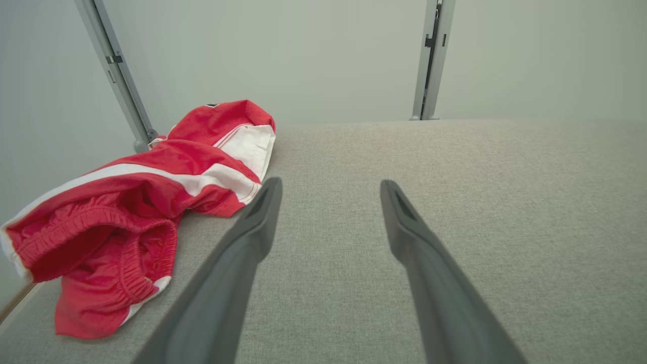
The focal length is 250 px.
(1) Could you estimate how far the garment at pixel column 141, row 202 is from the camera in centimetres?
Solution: 24.0 cm or so.
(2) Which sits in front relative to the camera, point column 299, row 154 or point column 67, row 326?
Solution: Point column 67, row 326 is nearer the lens.
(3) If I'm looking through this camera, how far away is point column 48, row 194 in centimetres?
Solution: Roughly 18.9 cm.
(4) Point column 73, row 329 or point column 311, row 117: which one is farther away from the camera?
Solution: It's point column 311, row 117.
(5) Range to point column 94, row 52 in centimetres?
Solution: Roughly 63.4 cm from the viewpoint.
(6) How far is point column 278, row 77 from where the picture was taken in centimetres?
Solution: Roughly 81.8 cm from the viewpoint.
